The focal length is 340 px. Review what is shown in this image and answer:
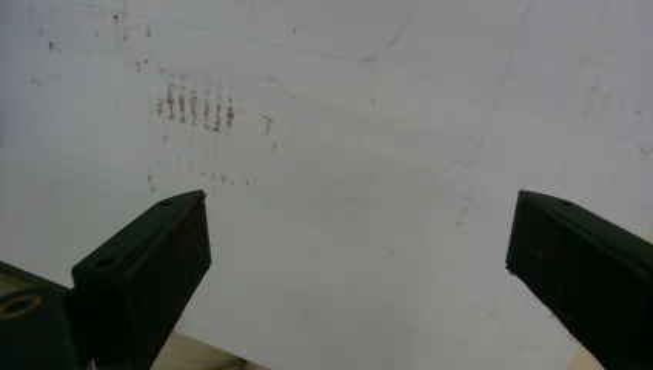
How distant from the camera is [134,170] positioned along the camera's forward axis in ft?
0.949

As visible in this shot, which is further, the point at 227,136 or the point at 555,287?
the point at 227,136

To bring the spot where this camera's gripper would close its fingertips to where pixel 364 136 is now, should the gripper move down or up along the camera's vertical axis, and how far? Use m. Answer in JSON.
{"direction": "up", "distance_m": 0.043}

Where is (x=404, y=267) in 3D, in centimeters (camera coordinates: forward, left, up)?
(25.6, -6.0, -6.2)

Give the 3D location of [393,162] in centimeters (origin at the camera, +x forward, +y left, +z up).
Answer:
(23.5, -4.8, 1.7)

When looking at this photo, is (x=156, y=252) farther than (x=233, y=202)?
No

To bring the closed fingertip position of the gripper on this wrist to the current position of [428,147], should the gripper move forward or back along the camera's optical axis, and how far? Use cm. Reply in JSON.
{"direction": "forward", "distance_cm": 11.3}

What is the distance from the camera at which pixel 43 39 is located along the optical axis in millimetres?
272

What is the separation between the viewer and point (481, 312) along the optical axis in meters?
0.252

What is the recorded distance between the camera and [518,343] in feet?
0.827

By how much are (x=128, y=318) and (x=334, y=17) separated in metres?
0.209

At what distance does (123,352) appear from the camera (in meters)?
0.063

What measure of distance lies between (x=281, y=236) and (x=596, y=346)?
0.226 meters

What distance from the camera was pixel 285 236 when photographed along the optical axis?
27.3cm

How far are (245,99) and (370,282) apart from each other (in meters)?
0.171

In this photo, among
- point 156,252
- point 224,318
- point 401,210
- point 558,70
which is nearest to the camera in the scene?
point 156,252

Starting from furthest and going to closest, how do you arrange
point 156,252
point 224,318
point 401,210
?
point 224,318
point 401,210
point 156,252

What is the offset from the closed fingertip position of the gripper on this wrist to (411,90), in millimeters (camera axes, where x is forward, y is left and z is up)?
(106, -48, 71)

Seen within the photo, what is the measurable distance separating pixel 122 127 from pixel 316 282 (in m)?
0.209

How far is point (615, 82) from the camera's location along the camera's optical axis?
191mm

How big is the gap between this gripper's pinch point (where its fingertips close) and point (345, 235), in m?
0.150

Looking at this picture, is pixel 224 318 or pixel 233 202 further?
pixel 224 318

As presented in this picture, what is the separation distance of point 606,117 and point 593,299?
0.184 m

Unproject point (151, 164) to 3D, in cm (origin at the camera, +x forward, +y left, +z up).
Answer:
(28.3, 14.7, 1.9)

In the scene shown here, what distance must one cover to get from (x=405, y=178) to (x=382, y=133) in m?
0.035

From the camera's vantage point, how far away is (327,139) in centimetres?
24.1

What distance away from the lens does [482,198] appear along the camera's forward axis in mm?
227
